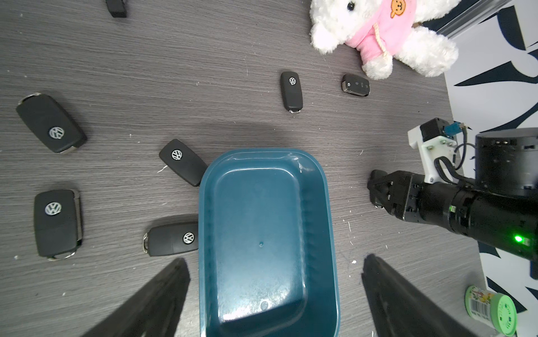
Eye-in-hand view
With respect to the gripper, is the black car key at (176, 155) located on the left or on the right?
left

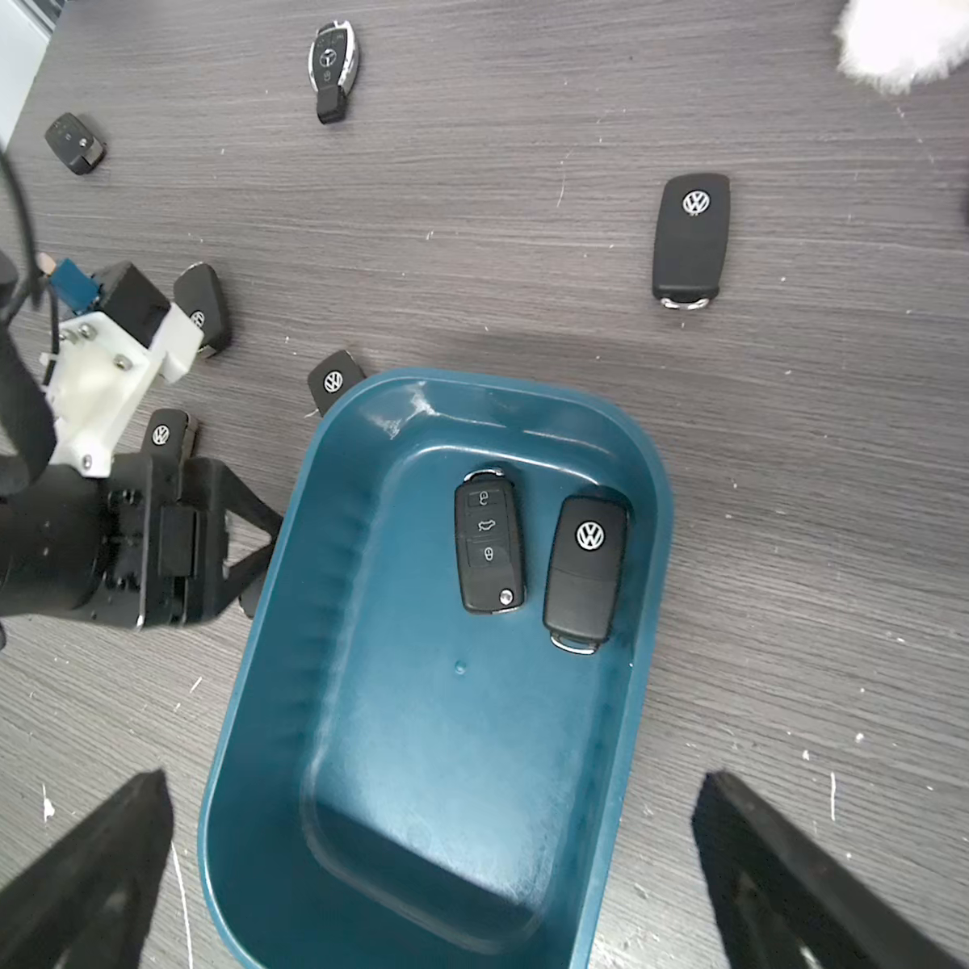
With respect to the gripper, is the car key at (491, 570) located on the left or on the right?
right

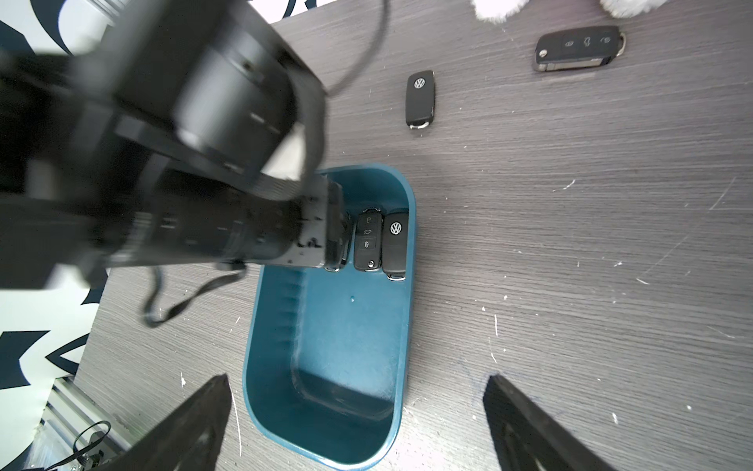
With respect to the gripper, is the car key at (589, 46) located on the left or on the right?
right

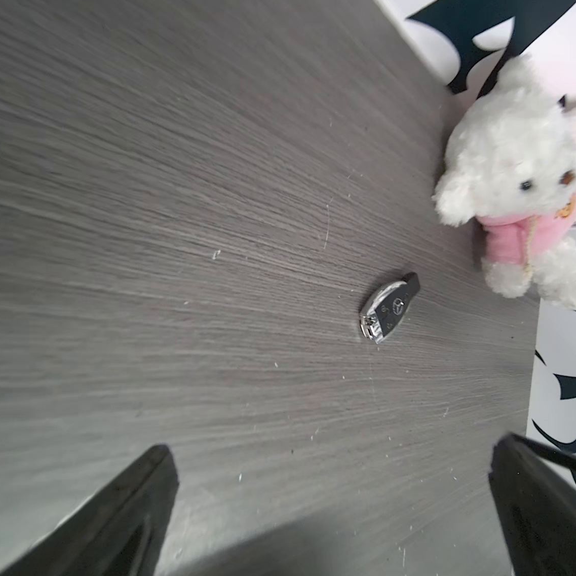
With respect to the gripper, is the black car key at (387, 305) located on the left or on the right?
right

